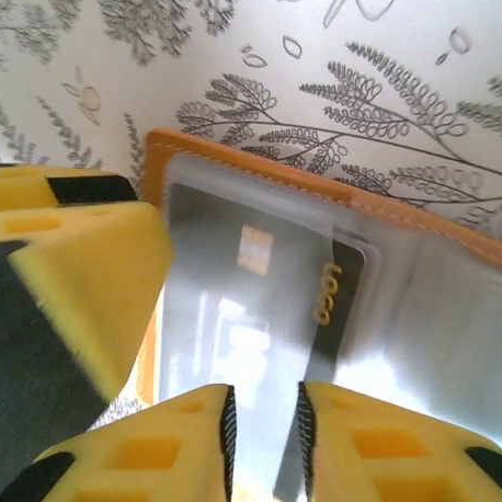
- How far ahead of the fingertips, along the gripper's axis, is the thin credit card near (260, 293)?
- about 22 millimetres
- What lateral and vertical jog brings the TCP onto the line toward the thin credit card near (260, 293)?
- left by 1 millimetre / up by 14 millimetres
